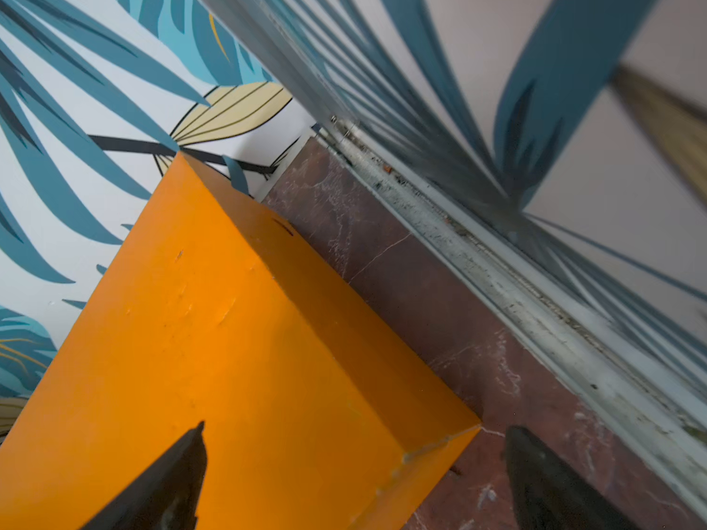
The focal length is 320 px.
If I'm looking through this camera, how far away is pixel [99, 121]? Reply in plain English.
The camera depth at pixel [99, 121] is 29 centimeters.

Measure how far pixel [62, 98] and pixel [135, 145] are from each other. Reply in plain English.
The distance of pixel [62, 98] from pixel [135, 145] is about 6 centimeters.

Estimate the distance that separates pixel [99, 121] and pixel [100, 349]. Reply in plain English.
The distance from pixel [99, 121] to pixel [100, 349] is 20 centimeters.

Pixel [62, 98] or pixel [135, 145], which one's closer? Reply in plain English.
Looking at pixel [135, 145] and pixel [62, 98], the camera sits closer to pixel [62, 98].

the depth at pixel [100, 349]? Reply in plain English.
From the look of it, pixel [100, 349] is 22 centimeters from the camera.

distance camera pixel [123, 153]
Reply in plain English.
The camera is separated from pixel [123, 153] by 31 centimeters.

